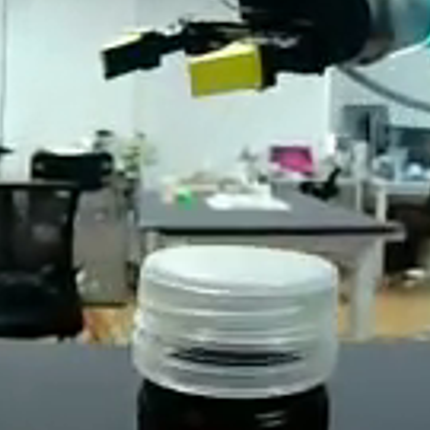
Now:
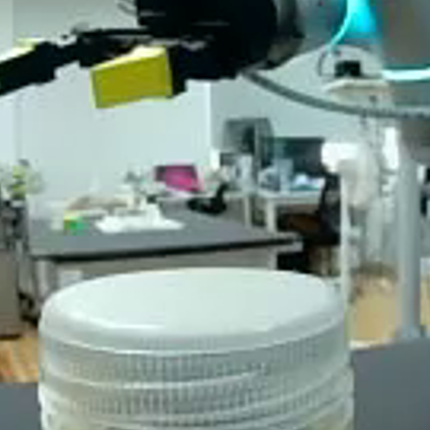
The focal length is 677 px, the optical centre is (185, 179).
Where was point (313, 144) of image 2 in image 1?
[429, 135]
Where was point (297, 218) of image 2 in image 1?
[407, 208]
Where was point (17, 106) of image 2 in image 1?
[133, 83]
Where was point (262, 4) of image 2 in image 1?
[356, 5]
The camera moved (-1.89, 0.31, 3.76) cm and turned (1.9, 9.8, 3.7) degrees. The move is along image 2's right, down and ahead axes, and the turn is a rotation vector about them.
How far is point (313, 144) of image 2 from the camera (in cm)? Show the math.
Match in image 1: (429, 135)
Lens distortion: too large to triangulate
Depth ≈ 459.2 cm
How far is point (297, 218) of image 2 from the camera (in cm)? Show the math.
Match in image 1: (407, 208)
Lens distortion: too large to triangulate
Depth ≈ 450.2 cm
